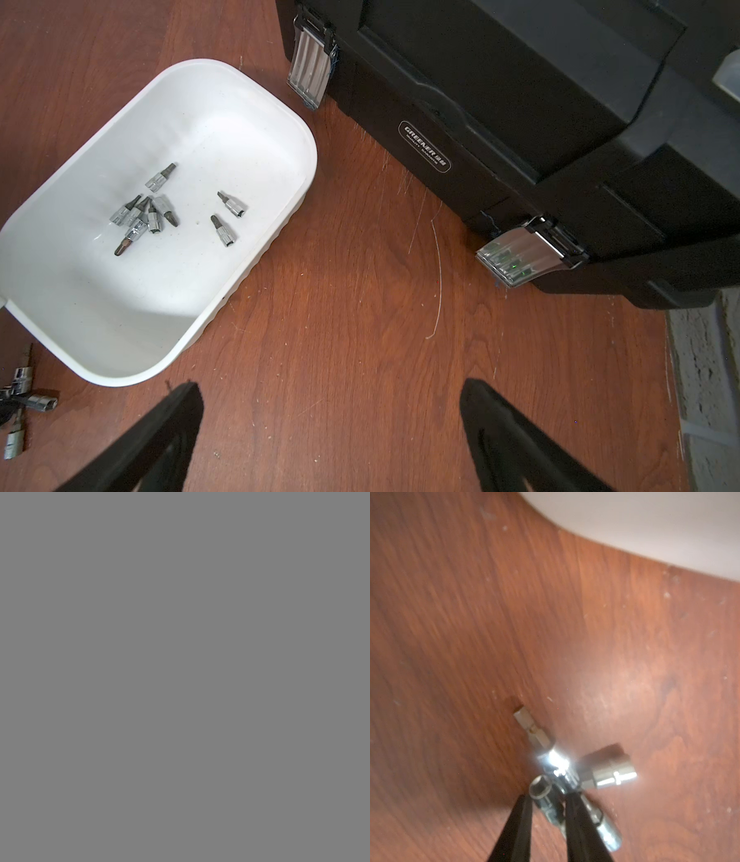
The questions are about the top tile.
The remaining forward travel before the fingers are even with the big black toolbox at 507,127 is 13 centimetres.
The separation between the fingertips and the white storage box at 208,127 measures 30 centimetres.
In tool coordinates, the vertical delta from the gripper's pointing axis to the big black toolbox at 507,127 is 7 centimetres up.
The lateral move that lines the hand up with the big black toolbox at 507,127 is 11 centimetres right.
